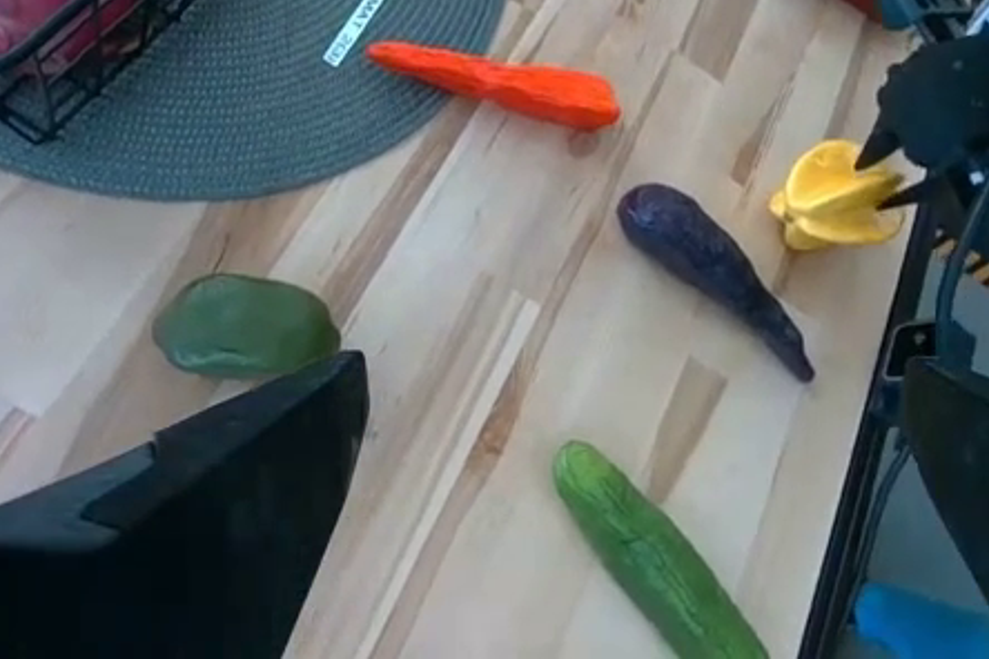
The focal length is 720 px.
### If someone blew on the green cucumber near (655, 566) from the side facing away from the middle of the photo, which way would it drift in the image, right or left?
left

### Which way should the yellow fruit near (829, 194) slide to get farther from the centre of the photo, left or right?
right

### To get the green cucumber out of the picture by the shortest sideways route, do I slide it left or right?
right

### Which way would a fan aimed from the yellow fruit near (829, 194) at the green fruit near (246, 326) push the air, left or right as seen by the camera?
left

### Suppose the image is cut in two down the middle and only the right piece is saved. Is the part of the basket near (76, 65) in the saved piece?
no

